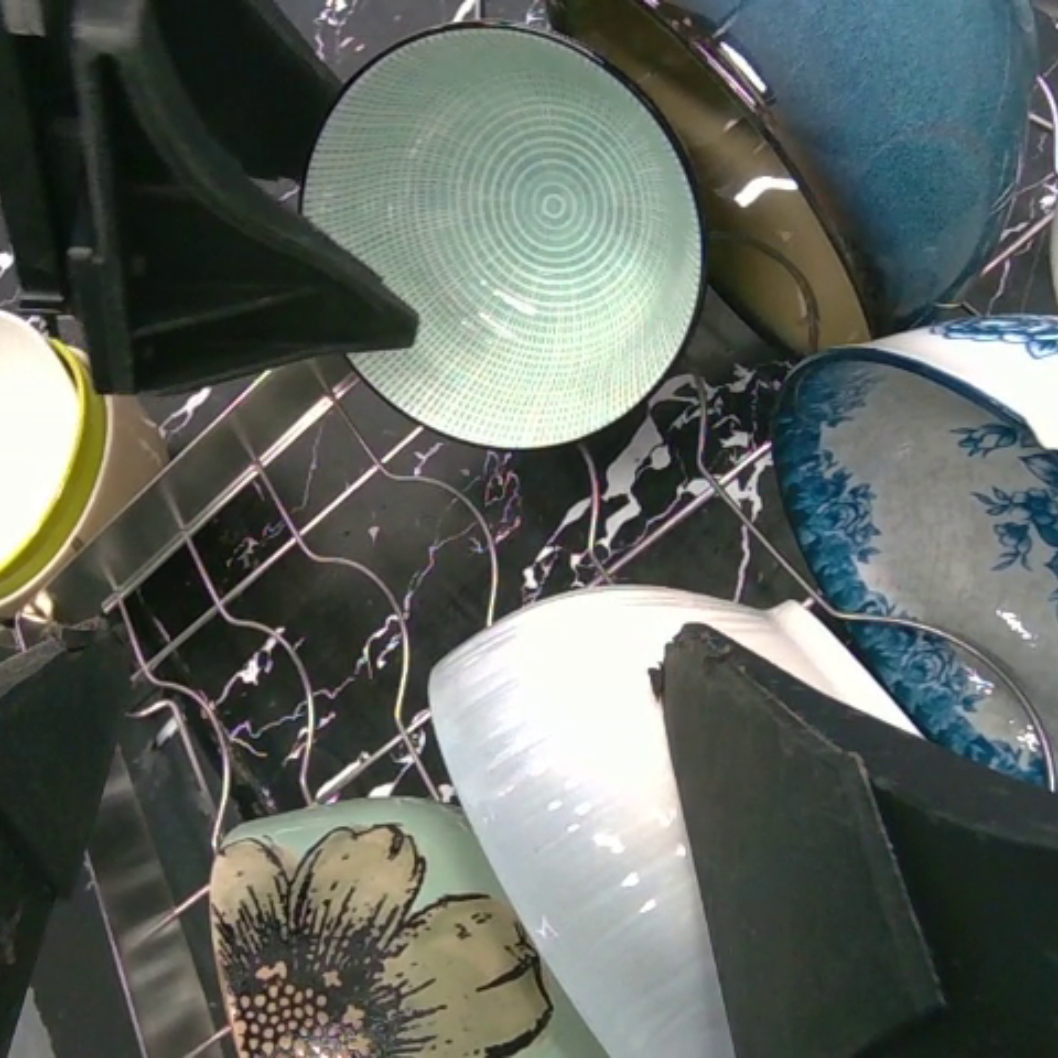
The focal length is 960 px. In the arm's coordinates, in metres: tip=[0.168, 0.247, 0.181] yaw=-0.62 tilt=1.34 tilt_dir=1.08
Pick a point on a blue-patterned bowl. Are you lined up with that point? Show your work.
Blue-patterned bowl: pixel (1056, 497)
Going straight down, the gripper lands at: (458, 687)
Gap right in the image ≈ 0.104 m
Gap up in the image ≈ 0.045 m
Image right, in the arm's axes = (cos(yaw), sin(yaw)) = (cos(-0.62), sin(-0.62)) = (0.814, -0.581)
Image up, in the arm's axes = (-sin(yaw), cos(yaw)) = (0.581, 0.814)
Move = gap right * image right + gap up * image up = 0.104 * (0.814, -0.581) + 0.045 * (0.581, 0.814) = (0.111, -0.024) m
Target = tip + move = (0.168, 0.247) + (0.111, -0.024) = (0.279, 0.223) m
Distance to move = sqrt(0.111^2 + (-0.024)^2) = 0.114 m
Lined up (within 0.02 m)? 0.114 >= 0.02, so no
